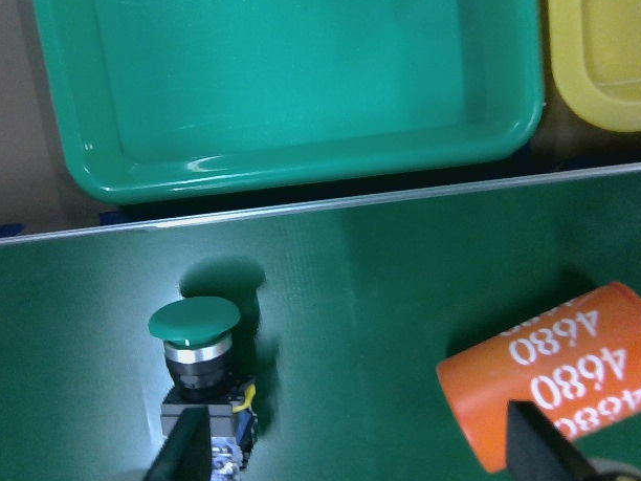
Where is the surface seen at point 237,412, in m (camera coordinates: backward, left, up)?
(-0.203, 0.035, -0.072)

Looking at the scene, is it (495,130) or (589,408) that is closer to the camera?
(589,408)

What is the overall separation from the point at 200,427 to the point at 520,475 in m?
0.090

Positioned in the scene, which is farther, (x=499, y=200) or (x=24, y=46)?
(x=24, y=46)

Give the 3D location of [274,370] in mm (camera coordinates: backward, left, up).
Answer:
(-231, 22, -62)

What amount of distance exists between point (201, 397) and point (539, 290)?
151mm

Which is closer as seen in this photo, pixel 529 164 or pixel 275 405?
pixel 275 405

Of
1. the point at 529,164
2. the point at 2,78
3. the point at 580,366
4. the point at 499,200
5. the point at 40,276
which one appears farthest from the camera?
the point at 2,78

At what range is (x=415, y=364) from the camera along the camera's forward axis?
22.3 cm

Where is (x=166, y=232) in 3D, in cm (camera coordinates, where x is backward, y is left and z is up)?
(-22.4, 7.1, 0.4)

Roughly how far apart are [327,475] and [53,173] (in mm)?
232

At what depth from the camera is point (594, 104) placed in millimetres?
229

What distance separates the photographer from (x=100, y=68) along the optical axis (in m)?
0.273

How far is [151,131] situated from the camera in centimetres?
28.1

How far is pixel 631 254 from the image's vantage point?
0.204 metres

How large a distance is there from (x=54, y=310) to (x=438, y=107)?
0.221m

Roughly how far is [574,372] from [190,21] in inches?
9.92

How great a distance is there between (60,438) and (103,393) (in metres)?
0.035

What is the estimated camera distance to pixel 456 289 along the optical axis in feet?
0.704

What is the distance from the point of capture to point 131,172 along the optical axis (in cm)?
27.8

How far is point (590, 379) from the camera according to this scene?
17.8 centimetres

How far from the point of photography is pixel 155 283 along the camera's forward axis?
229mm

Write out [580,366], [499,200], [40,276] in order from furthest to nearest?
[40,276]
[499,200]
[580,366]
